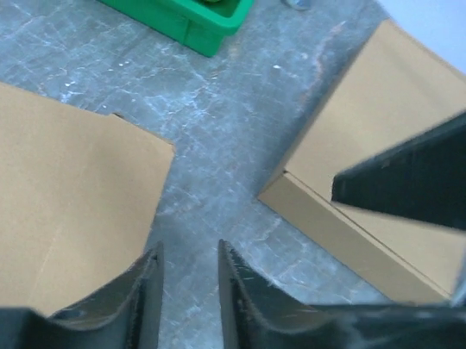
Aligning the TCP with the box at 398,90 requires a shift to the right.
Depth-wise, along the approach, the box at 398,90 lies in front of the fingers by 9 inches.
For the fingertips to be even with the green crate at 198,23, the arm must advance 11 inches.
